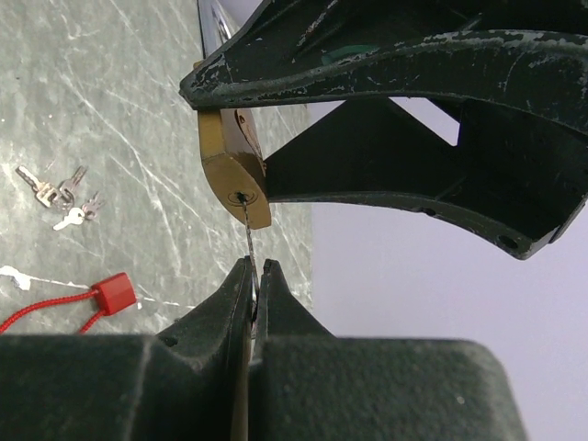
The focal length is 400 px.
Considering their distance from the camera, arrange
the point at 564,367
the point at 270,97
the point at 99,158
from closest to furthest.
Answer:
the point at 270,97 < the point at 99,158 < the point at 564,367

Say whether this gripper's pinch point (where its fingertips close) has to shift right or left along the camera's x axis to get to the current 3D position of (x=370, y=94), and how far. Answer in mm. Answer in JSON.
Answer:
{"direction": "right", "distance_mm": 35}

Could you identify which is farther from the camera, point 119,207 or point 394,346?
point 119,207

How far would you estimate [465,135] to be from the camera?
0.158m

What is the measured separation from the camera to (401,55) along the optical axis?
101 millimetres

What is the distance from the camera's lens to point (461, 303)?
703 mm

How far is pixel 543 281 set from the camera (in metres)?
0.660

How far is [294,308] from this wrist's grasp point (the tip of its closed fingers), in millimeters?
55

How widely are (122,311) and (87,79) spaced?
0.245m

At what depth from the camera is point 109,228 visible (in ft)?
1.322

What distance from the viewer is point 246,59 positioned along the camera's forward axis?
0.419ft

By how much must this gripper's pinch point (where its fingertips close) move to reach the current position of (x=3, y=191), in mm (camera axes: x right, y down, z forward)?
(-226, -42, 164)

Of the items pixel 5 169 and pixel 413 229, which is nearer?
pixel 5 169

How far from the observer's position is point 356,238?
82.6 centimetres

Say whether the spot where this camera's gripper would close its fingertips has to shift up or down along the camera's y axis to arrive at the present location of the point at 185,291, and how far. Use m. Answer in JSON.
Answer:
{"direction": "down", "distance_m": 0.071}

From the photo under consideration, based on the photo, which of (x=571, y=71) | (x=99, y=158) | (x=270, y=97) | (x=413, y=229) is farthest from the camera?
(x=413, y=229)

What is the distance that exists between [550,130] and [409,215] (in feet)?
2.256

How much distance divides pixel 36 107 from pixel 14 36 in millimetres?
64

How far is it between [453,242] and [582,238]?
191mm

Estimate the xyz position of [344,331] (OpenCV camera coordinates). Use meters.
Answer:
(0.096, 0.214, 0.778)

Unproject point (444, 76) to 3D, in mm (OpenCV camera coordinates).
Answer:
(38, -36, 101)

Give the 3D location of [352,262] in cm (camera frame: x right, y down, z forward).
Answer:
(11.7, 8.4, 81.4)

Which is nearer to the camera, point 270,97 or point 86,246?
point 270,97

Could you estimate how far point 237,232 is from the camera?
613mm

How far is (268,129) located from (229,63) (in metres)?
0.641

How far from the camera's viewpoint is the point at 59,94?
0.370 meters

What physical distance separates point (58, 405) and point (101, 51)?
1.581ft
